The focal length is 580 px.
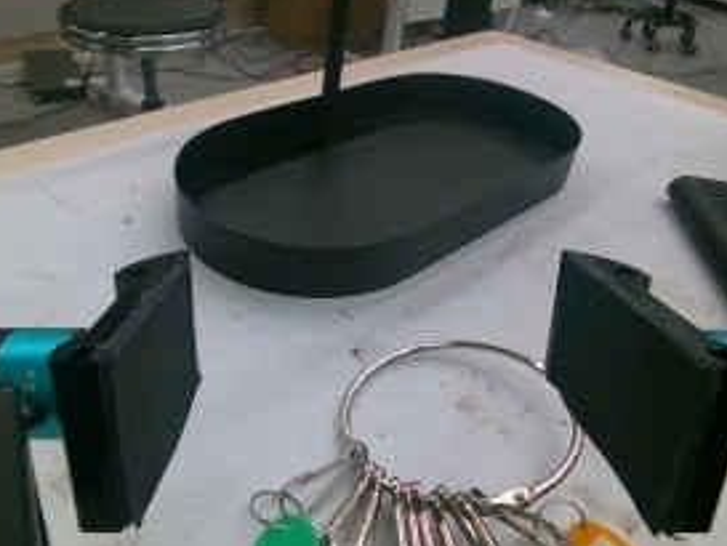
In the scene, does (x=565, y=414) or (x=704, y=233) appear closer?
(x=565, y=414)

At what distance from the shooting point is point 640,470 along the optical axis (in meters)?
0.085

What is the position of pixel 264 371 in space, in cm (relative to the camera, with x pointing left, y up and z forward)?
(4.2, -4.1, 23.9)

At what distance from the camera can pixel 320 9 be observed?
247.7cm

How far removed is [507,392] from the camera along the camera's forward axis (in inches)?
9.67

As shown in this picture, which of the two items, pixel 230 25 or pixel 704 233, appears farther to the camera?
pixel 230 25

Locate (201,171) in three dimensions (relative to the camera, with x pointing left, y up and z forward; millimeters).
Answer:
(98, 61, 343)

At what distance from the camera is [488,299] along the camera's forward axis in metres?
0.294

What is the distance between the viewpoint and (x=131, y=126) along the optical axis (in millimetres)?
443

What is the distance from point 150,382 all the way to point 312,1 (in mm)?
2633

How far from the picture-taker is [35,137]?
1.682 m

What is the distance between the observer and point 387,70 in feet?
1.899

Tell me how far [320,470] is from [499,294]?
0.140 meters

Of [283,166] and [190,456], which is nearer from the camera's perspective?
[190,456]

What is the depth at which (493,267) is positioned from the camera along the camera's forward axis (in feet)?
1.040

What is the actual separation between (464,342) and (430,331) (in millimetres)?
17

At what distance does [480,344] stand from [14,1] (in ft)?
5.694

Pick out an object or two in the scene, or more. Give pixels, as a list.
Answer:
- ring (422, 350)
